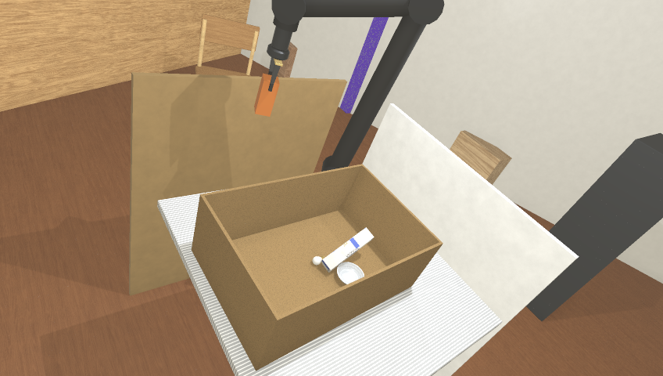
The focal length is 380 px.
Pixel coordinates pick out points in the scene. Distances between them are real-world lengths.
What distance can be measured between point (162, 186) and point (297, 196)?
2.096 ft

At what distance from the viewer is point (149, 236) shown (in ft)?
5.482

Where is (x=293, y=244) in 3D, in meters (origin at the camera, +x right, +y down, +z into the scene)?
(-0.126, 0.185, 1.256)

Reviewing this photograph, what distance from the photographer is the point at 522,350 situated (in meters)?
2.408

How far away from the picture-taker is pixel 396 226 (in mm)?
1282

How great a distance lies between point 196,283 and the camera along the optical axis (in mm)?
1035

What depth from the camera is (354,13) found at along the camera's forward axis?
3.614 feet

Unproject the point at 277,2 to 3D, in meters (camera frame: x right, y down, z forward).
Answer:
(-0.154, -0.525, 1.077)

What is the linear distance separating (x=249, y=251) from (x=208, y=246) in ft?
0.618

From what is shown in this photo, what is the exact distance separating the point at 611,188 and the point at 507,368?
122.9cm

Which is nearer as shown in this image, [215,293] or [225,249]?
[225,249]

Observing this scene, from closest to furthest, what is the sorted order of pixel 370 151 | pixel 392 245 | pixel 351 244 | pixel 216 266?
1. pixel 216 266
2. pixel 351 244
3. pixel 392 245
4. pixel 370 151

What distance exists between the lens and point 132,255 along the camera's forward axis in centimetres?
168.7

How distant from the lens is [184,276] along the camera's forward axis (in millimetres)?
2005

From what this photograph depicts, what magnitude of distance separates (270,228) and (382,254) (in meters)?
0.408

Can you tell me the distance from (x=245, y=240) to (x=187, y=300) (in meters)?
0.957

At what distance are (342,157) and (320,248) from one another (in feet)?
1.123

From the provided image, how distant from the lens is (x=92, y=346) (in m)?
1.633

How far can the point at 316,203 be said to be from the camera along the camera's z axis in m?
1.336

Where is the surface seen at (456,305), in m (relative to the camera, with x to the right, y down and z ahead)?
(0.423, 0.399, 1.285)

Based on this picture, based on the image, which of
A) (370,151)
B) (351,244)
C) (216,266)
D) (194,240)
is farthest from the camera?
(370,151)

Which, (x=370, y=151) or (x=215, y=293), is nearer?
(x=215, y=293)
